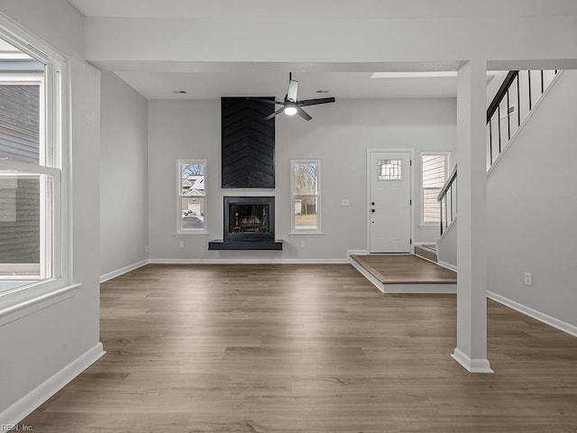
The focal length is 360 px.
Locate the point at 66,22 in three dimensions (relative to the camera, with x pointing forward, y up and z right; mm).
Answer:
(2428, 1296, -1482)

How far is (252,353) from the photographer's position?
2875 millimetres

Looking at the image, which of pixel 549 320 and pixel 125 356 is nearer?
pixel 125 356

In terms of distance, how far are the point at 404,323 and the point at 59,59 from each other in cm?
362

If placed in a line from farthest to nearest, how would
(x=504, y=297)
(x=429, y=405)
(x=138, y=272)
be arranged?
(x=138, y=272), (x=504, y=297), (x=429, y=405)

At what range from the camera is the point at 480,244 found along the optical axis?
8.57 ft

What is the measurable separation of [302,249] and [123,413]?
547cm

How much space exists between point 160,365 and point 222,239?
186 inches

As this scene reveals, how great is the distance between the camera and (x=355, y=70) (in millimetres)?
2885

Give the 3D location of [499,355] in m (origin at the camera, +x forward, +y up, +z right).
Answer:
(2.83, -1.08, 1.64)

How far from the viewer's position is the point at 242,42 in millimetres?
2660

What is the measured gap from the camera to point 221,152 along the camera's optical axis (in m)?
7.25

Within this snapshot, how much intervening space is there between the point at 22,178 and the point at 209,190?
5.15 m

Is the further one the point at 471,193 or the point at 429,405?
the point at 471,193

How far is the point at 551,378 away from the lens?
8.08ft

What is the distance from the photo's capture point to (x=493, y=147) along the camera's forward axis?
606cm

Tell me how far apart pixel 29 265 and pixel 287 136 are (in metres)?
5.64

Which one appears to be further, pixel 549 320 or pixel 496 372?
pixel 549 320

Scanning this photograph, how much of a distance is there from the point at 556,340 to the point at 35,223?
4.12m

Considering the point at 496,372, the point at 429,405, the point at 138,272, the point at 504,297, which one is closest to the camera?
the point at 429,405

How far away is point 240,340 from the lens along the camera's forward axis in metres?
3.15

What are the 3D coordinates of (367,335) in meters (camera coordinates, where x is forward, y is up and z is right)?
(3.30, -1.08, 0.72)

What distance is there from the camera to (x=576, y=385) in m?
2.37
